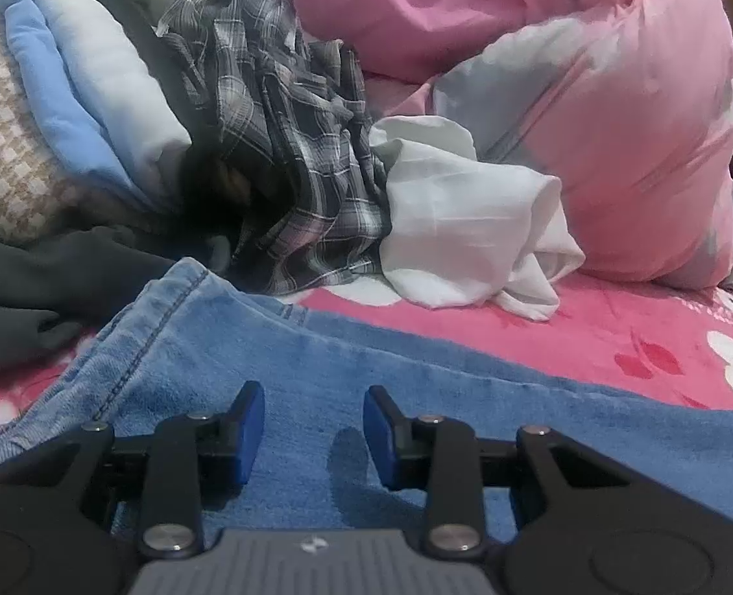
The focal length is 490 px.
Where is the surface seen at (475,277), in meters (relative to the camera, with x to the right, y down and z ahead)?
(0.090, -0.016, 0.389)

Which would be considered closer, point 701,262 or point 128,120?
point 128,120

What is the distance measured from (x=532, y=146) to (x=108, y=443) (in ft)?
1.58

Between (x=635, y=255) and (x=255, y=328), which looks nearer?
(x=255, y=328)

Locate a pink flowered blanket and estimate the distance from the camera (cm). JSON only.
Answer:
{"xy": [600, 333], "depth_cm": 41.6}

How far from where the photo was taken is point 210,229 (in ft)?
0.92

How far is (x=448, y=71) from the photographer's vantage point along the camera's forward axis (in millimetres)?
457

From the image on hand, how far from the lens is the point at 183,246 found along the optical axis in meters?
0.26

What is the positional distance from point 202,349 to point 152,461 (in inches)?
3.20

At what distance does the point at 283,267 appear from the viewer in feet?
1.02

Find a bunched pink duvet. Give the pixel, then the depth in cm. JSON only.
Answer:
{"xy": [600, 100], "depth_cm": 41.7}

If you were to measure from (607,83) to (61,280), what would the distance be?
487 mm

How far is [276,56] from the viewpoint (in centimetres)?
29.6

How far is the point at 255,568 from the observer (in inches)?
2.18

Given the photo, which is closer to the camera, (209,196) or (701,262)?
(209,196)

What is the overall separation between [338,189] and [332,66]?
0.574 ft

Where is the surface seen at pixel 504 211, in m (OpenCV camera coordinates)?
(0.113, -0.068, 0.377)

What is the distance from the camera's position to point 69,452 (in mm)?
75

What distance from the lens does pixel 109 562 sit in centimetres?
5.0
